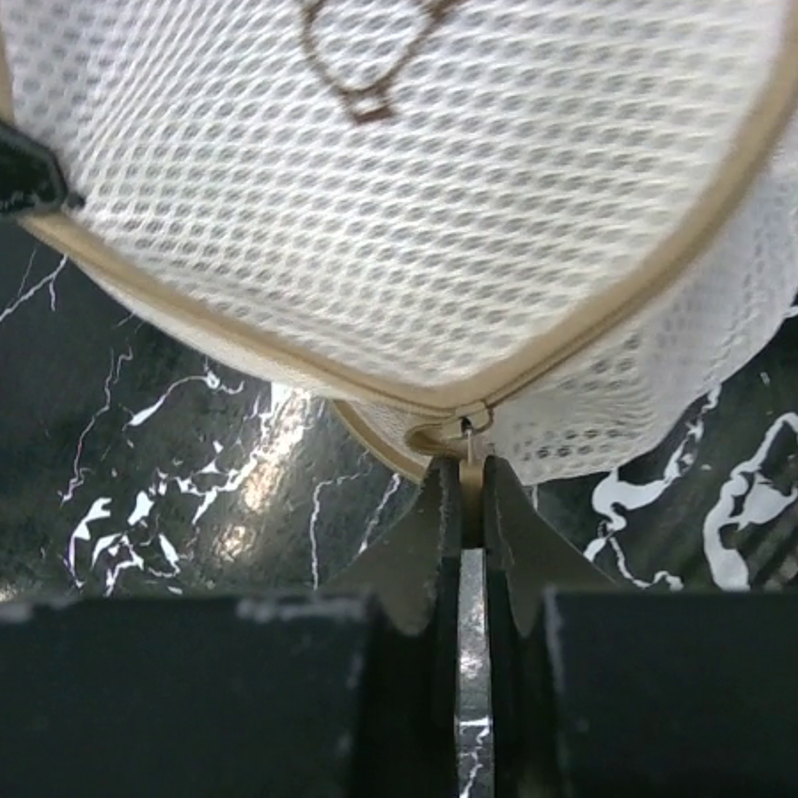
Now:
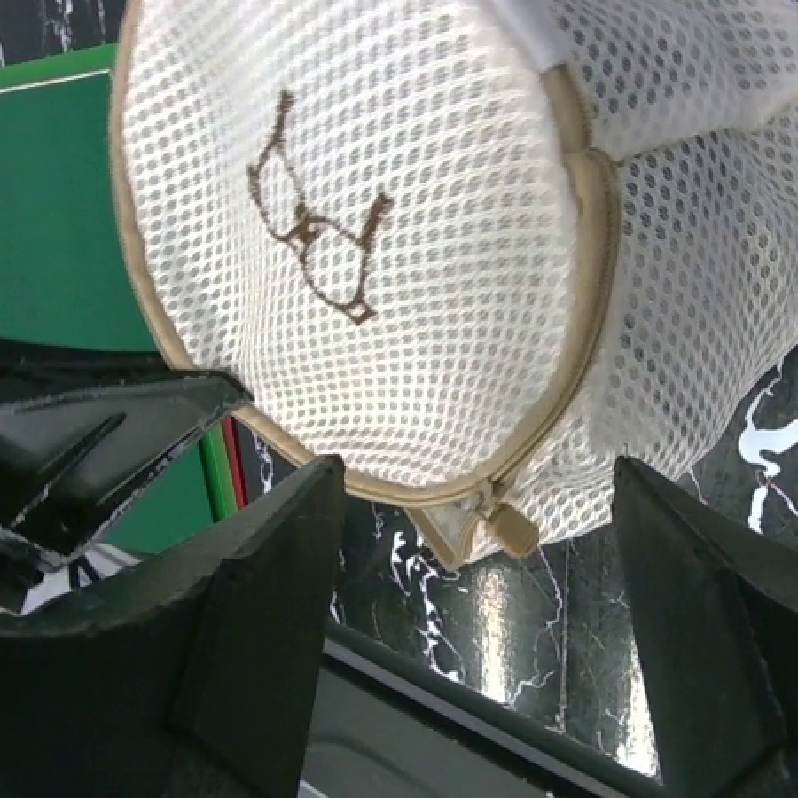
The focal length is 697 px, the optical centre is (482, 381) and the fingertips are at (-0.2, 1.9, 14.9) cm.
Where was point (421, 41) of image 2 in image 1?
out of view
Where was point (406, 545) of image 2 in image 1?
[109, 518]
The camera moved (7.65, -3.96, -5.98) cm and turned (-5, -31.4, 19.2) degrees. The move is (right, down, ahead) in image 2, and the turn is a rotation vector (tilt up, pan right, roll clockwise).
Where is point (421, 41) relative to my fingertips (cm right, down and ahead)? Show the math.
In image 1: out of view, so can't triangulate
Estimated depth ≈ 13.7 cm
Right of the camera = (x − centre x) × depth / focal length = (421 − 482) × 13.7 / 697 = -1.2 cm
Down from the camera = (y − centre y) × depth / focal length = (41 − 381) × 13.7 / 697 = -6.7 cm
From the fingertips = (right, down, depth) − fingertips = (-1.2, -6.7, 13.7) − (-0.2, 1.9, 14.9) = (-1.0, -8.6, -1.2) cm
Would the fingertips close on that exact spot? no
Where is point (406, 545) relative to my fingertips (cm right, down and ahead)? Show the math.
In image 1: (109, 518)
Lens distortion: small
Corrected for the turn = (109, 518) rotated by (5, 31.4, -19.2) degrees = (564, 486)
Parallax in x = 564 − 406 = 158 px
Pixels from centre = 564 − 482 = 82 px
Depth = (focal length × move right − pixels from centre × move ahead) / parallax = (697 × 7.65 − 82 × (-5.98)) / 158 = (5332.05 − (-490.36)) / 158 = 5822.41 / 158 = 36.9 cm
Right of the camera = (x − centre x) × depth / focal length = (406 − 482) × 36.9 / 697 = -4.0 cm
Down from the camera = (y − centre y) × depth / focal length = (545 − 381) × 36.9 / 697 = 8.7 cm
From the fingertips = (right, down, depth) − fingertips = (-4.0, 8.7, 36.9) − (-0.2, 1.9, 14.9) = (-3.8, 6.8, 22.0) cm
Would the fingertips close on that exact spot? no
